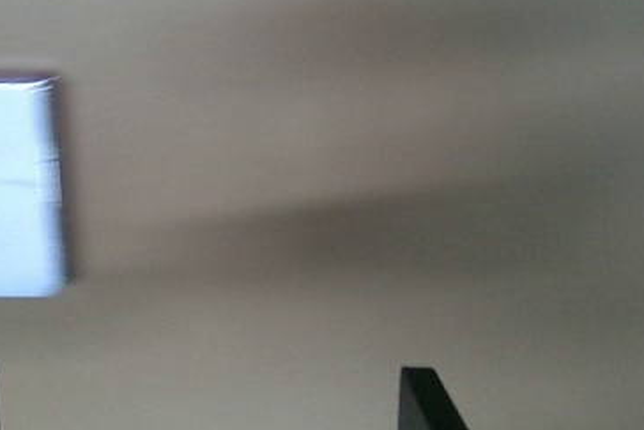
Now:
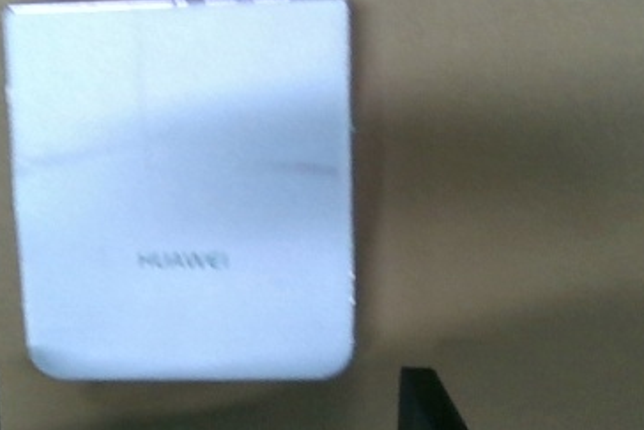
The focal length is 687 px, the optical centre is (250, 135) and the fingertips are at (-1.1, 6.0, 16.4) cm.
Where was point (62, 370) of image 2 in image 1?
out of view
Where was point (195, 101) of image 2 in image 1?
out of view
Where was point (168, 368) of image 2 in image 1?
out of view
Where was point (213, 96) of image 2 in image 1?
out of view
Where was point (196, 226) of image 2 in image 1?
out of view
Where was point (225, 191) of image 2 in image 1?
out of view
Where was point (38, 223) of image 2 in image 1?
out of view
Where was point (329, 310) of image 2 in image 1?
[38, 260]
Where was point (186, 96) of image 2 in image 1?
out of view
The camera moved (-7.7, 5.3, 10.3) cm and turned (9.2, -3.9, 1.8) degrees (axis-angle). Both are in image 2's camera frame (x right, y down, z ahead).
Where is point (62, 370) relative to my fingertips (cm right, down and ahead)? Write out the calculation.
In image 1: out of view, so can't triangulate
Depth ≈ 15.4 cm
Right of the camera = (x − centre x) × depth / focal length = (62 − 250) × 15.4 / 687 = -4.2 cm
Down from the camera = (y − centre y) × depth / focal length = (370 − 135) × 15.4 / 687 = 5.3 cm
Offset = (right, down, depth) − fingertips = (-4.2, 5.3, 15.4) − (-1.1, 6.0, 16.4) = (-3.1, -0.7, -1.0) cm
Would closing now pinch that exact spot? maybe
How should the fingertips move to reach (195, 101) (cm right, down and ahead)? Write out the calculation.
In image 1: out of view, so can't triangulate
Depth ≈ 14.4 cm
Right of the camera = (x − centre x) × depth / focal length = (195 − 250) × 14.4 / 687 = -1.2 cm
Down from the camera = (y − centre y) × depth / focal length = (101 − 135) × 14.4 / 687 = -0.7 cm
Offset = (right, down, depth) − fingertips = (-1.2, -0.7, 14.4) − (-1.1, 6.0, 16.4) = (-0.1, -6.7, -2.0) cm
Would closing now pinch that exact spot? no
